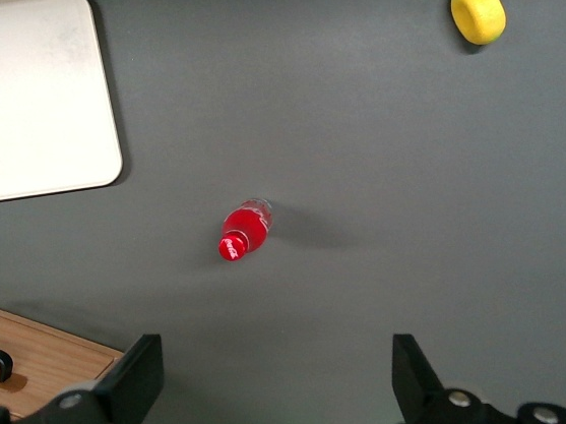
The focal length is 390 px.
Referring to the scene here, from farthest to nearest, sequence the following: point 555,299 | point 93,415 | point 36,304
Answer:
point 36,304 > point 555,299 > point 93,415

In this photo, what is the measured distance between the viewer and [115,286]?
0.606 meters

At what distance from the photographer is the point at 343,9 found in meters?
0.527

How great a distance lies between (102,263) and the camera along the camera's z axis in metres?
0.601

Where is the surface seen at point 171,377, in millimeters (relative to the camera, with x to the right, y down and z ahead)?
(-176, 262, 624)

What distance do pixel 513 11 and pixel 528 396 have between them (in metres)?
0.576

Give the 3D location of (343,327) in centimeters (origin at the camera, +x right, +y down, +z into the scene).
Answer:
(9.3, 17.7, 59.7)

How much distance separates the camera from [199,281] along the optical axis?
598mm

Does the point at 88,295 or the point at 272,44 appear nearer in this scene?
the point at 272,44

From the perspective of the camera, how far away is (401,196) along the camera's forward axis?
0.562 metres

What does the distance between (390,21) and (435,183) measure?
0.233 m

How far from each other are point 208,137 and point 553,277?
1.809ft

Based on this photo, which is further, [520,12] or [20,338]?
[20,338]

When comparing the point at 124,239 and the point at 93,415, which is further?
the point at 124,239

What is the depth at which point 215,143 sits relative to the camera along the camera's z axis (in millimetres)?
565

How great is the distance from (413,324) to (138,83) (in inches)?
21.14

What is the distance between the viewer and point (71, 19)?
1.796 feet

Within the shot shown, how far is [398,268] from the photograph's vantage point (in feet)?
1.899

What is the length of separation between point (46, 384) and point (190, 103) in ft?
1.370

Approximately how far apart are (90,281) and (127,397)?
552 mm

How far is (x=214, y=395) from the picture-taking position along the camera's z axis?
62.6 centimetres

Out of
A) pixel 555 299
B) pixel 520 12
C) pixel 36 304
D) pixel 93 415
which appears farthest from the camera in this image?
pixel 36 304

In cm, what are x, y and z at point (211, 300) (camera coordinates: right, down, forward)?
(-10.8, 13.4, 60.1)
